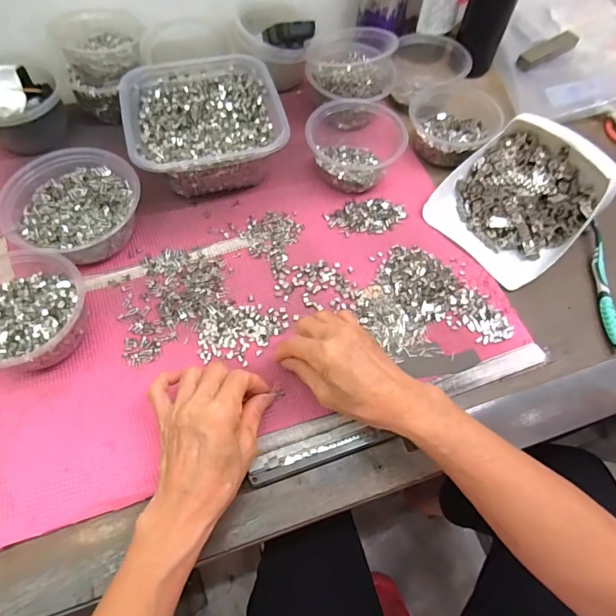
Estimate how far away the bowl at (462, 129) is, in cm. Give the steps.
Endpoints: (409, 117), (504, 117)
Actual size: about 12.5 cm
Size in the image = 504 - 409 = 95 px
Focal length: about 430 px
Depth = focal length * actual size / size in the image = 430 * 12.5 / 95 = 56.6 cm
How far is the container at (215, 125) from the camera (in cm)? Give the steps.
Endpoints: (123, 125), (290, 126)
Actual size: about 20.2 cm
Size in the image = sqrt((290 - 123)^2 + (126 - 125)^2) = 167 px
Depth = focal length * actual size / size in the image = 430 * 20.2 / 167 = 52.0 cm
